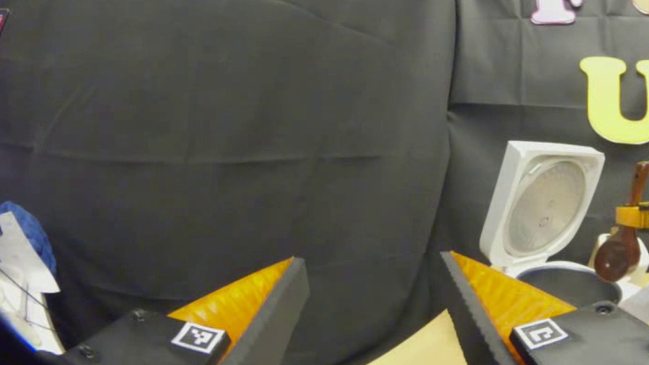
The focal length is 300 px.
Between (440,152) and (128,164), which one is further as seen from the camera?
(440,152)

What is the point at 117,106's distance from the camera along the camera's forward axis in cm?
43.8

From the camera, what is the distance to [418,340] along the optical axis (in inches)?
18.62

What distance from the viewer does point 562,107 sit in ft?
2.436

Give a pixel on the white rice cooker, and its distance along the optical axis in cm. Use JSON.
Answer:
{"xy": [556, 275], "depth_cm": 43.2}

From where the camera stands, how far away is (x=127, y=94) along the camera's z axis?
443 millimetres

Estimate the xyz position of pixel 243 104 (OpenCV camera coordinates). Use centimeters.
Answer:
(-18.0, -18.4, 60.3)

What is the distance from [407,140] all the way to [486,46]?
23.20 inches

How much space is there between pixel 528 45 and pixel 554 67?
0.152 metres

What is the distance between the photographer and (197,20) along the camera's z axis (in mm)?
471

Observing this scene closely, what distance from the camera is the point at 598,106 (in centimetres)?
63.3

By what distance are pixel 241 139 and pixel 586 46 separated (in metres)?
1.178

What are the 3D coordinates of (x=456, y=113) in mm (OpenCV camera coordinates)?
(523, -301, 1060)

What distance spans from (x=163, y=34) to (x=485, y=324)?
629mm

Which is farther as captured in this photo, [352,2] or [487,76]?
[487,76]

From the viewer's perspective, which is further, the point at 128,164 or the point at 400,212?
the point at 400,212

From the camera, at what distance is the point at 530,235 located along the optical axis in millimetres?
456

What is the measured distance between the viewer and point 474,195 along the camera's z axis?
3.289ft
